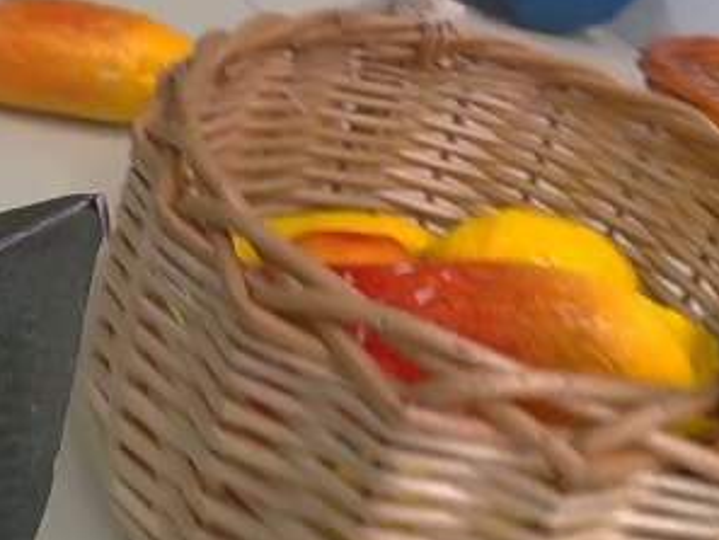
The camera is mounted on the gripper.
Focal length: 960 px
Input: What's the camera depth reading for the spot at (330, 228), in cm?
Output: 30.3 cm
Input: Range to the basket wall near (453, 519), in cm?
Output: 17.5 cm
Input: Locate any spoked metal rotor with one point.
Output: spoked metal rotor not visible
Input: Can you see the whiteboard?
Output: no
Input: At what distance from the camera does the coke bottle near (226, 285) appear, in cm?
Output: no coke bottle in view
